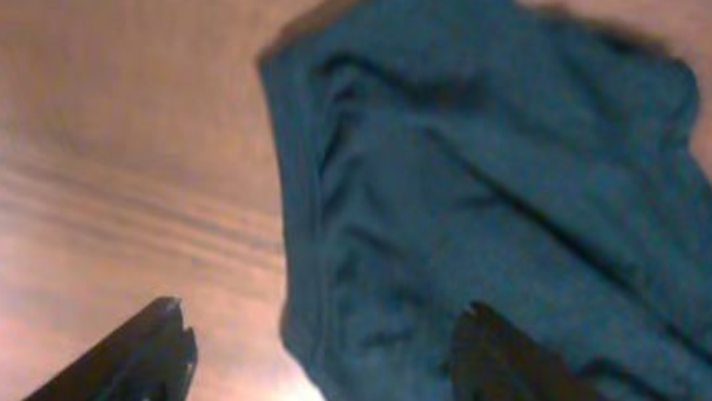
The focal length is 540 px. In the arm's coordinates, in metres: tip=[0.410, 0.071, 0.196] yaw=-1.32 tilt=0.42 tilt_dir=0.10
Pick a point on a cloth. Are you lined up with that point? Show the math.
Cloth: pixel (495, 183)
Where the gripper would land: (297, 187)
Offset right in the picture: about 0.112 m
Offset up in the picture: about 0.002 m
Picture right, in the arm's axes = (cos(yaw), sin(yaw)) = (cos(-1.32), sin(-1.32)) = (0.248, -0.969)
Picture up, in the arm's axes = (-sin(yaw), cos(yaw)) = (0.969, 0.248)
Move = offset right * picture right + offset up * picture up = 0.112 * (0.248, -0.969) + 0.002 * (0.969, 0.248) = (0.030, -0.108) m
New position = tip + move = (0.410, 0.071) + (0.030, -0.108) = (0.440, -0.037) m
Distance to move = sqrt(0.030^2 + (-0.108)^2) = 0.112 m
Lined up (within 0.02 m)? 0.112 >= 0.02, so no
